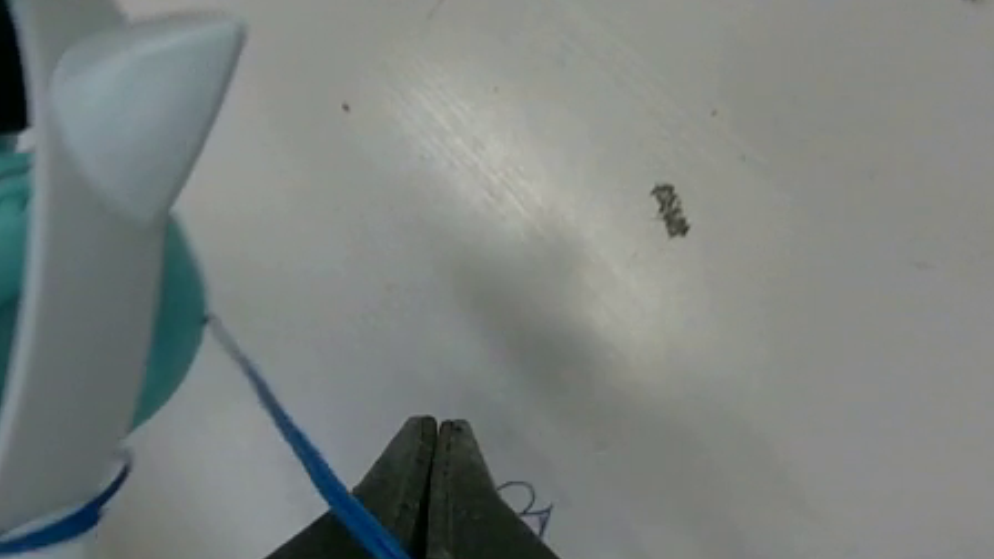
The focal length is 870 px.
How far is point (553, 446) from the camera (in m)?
0.433
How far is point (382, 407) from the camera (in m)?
0.462
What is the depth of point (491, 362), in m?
0.447
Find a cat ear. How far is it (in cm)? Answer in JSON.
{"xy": [138, 87], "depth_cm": 17.9}
